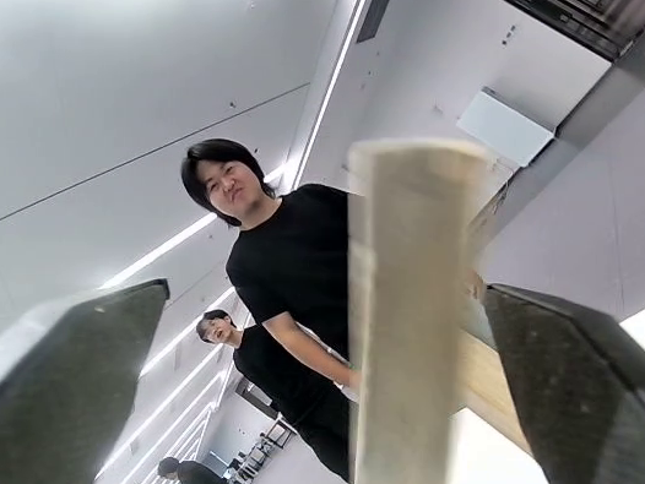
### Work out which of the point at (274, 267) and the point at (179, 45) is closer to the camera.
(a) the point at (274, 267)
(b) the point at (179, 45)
(a) the point at (274, 267)

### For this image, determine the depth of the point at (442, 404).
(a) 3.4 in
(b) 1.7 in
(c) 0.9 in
(a) 3.4 in

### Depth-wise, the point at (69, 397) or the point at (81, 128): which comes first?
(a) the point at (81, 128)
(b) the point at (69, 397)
(b) the point at (69, 397)

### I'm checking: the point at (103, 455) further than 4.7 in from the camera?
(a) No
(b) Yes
(a) No

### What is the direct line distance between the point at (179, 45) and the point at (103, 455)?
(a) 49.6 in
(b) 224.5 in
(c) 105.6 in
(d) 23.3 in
(c) 105.6 in

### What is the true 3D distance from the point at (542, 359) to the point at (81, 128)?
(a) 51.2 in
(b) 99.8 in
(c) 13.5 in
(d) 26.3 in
(b) 99.8 in

